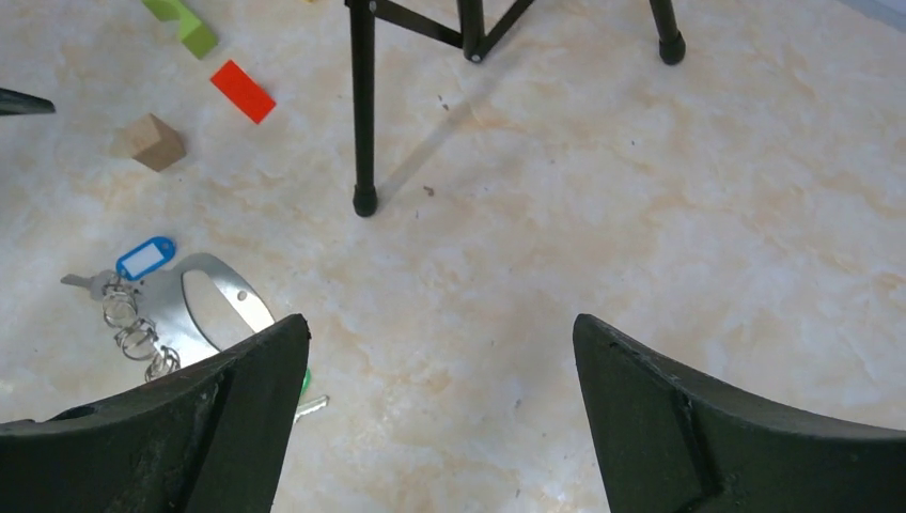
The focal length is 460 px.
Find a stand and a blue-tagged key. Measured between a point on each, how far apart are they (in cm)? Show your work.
Stand: pixel (364, 107), depth ~ 27.9 cm
Blue-tagged key: pixel (145, 258), depth ~ 37.5 cm
Difference in the image plane ~ 21.8 cm
Depth difference = 37.5 - 27.9 = 9.6 cm
Distance = sqrt(difference in the image plane**2 + depth difference**2) = sqrt(21.8**2 + 9.6**2) = 23.8 cm
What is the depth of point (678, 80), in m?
0.36
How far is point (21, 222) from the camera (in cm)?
40.3
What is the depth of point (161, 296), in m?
0.37
